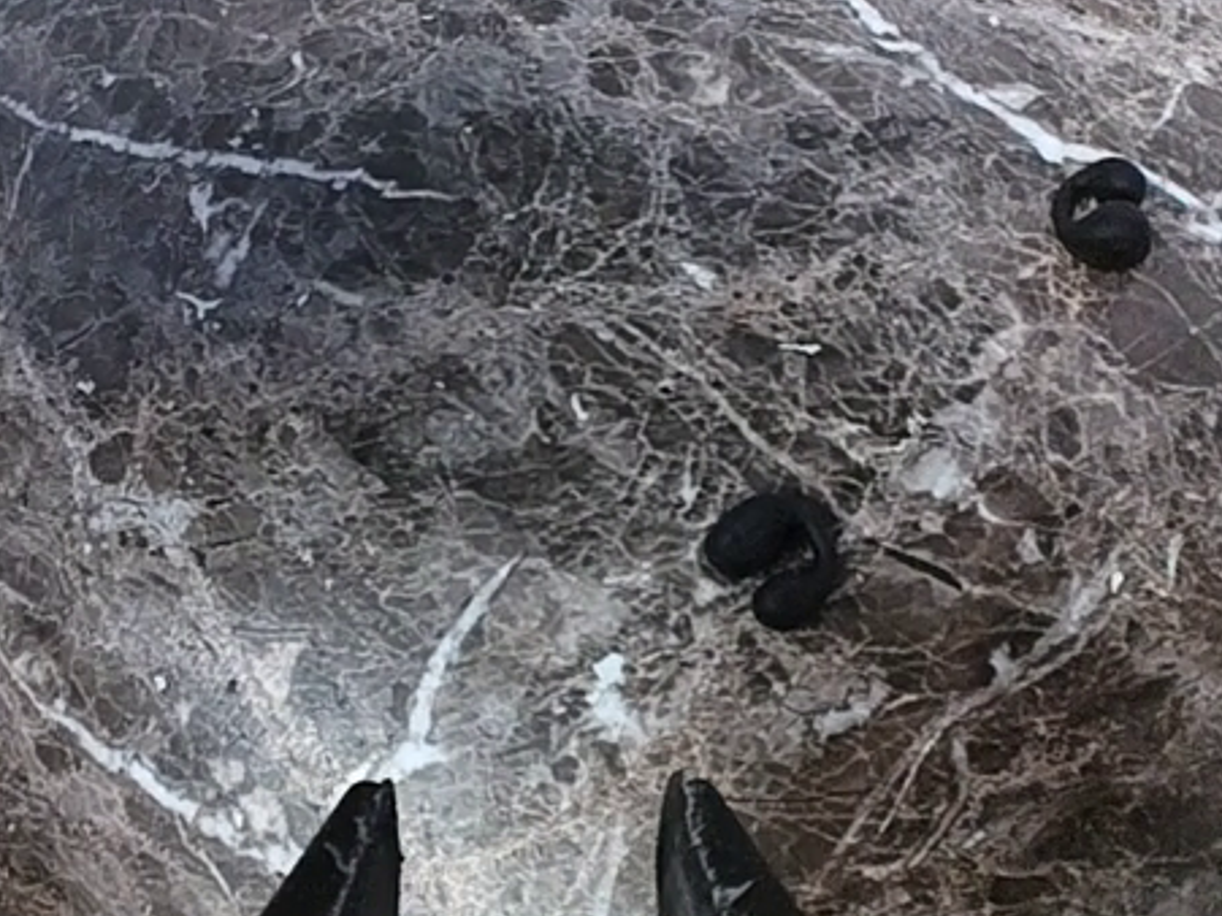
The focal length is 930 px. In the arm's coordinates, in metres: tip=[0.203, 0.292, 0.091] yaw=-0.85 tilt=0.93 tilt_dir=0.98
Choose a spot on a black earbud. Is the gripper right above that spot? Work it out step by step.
Black earbud: at (1101, 226)
Going straight down, the gripper lands at: (665, 793)
Offset right in the image ≈ 0.102 m
Offset up in the image ≈ 0.101 m
Image right, in the arm's axes = (cos(yaw), sin(yaw)) = (cos(-0.85), sin(-0.85)) = (0.660, -0.751)
Image up, in the arm's axes = (-sin(yaw), cos(yaw)) = (0.751, 0.660)
Move = offset right × image right + offset up × image up = 0.102 × (0.660, -0.751) + 0.101 × (0.751, 0.660) = (0.143, -0.010) m
New position = tip + move = (0.203, 0.292) + (0.143, -0.010) = (0.346, 0.282) m
Length of the move = √(0.143² + (-0.010)²) = 0.143 m
Lined up (within 0.02 m)? 0.143 ≥ 0.02, so no
